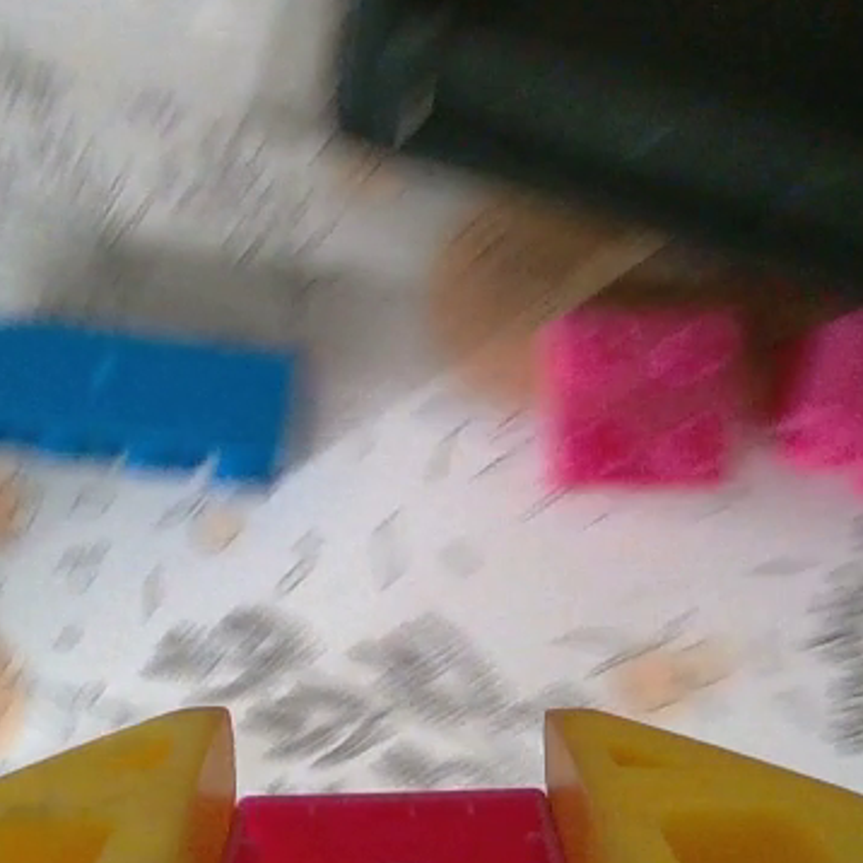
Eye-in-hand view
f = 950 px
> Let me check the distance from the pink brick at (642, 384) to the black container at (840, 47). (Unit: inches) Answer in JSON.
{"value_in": 3.4}
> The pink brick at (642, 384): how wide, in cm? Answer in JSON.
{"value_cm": 3.3}
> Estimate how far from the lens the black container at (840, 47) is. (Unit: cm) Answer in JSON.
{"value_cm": 18.7}
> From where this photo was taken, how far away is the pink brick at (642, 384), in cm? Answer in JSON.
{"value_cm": 16.5}
